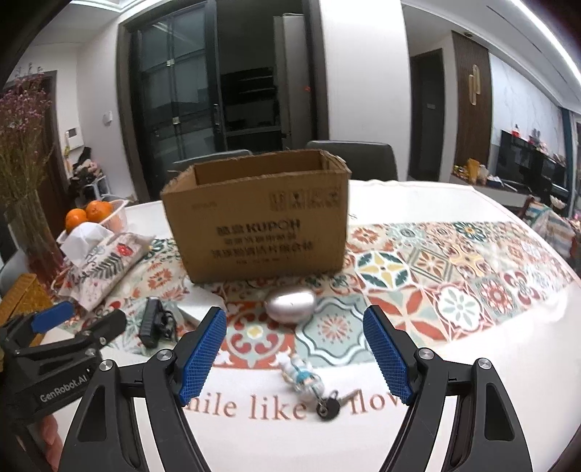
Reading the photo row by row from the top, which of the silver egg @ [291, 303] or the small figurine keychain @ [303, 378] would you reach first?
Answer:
the silver egg
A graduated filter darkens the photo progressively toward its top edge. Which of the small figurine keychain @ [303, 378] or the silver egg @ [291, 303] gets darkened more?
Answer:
the silver egg
